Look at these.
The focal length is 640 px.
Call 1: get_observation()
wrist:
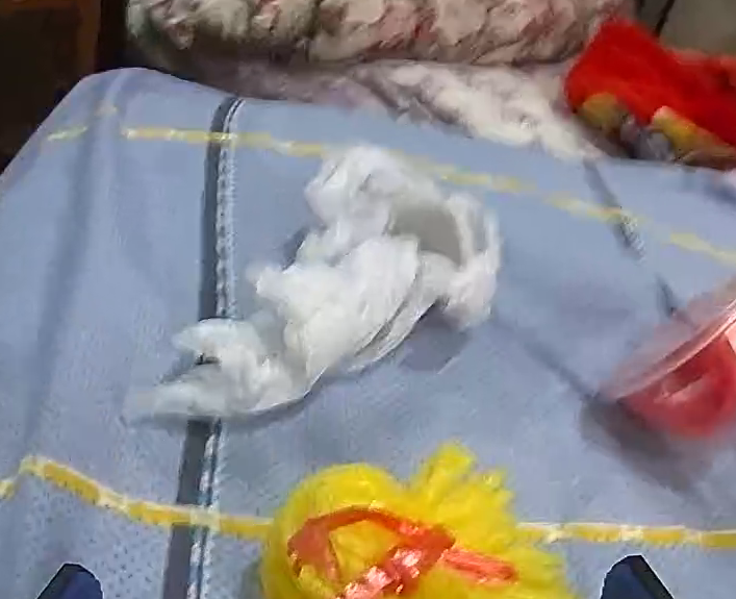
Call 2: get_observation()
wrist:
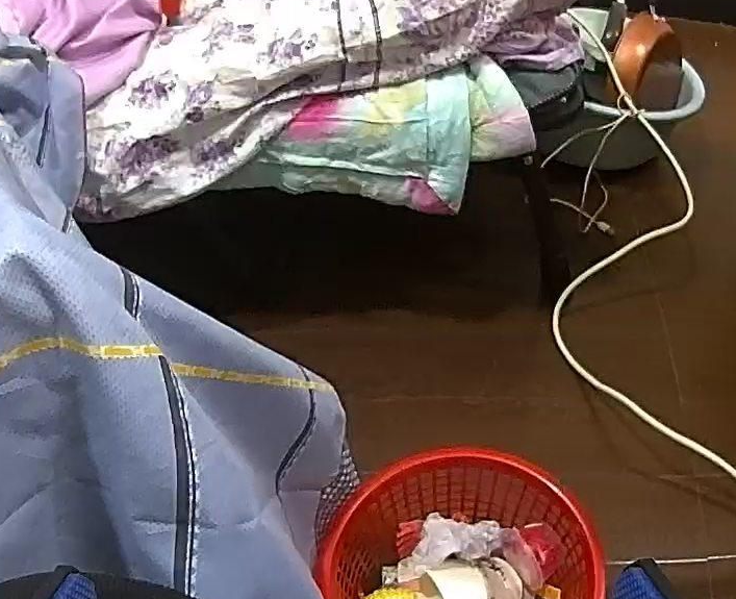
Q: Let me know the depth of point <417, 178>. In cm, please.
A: Approximately 63.5cm
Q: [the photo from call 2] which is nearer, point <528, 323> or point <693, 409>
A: Point <693, 409>
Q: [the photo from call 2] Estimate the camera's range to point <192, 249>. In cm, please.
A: Approximately 92.9cm
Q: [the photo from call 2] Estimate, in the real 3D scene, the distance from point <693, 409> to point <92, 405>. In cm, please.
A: Approximately 67.7cm
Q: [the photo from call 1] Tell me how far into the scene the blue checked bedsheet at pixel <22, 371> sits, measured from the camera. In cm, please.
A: Approximately 14.5cm
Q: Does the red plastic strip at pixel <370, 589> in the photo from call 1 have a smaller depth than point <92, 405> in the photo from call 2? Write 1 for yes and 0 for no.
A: 1
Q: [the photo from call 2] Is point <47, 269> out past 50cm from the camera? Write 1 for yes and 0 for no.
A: 0
